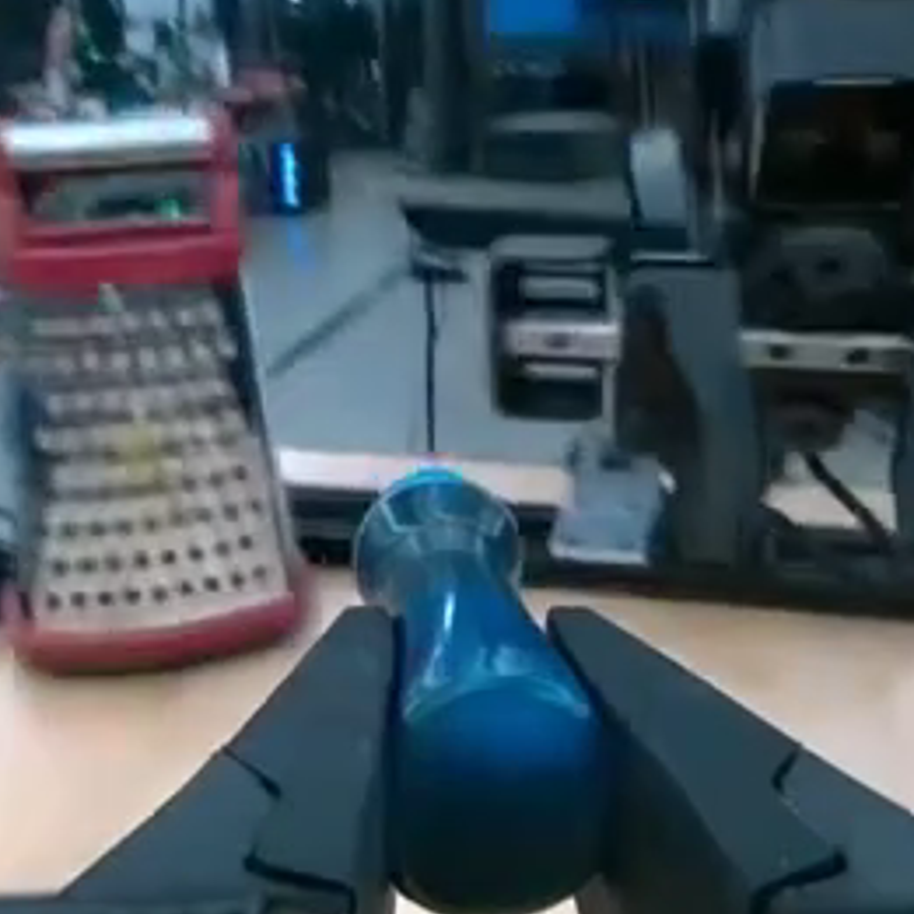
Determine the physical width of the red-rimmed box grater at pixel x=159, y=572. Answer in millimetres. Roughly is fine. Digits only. 110
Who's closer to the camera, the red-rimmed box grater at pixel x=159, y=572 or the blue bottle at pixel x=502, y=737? blue bottle
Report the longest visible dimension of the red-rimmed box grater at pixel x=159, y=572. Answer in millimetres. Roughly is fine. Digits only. 254
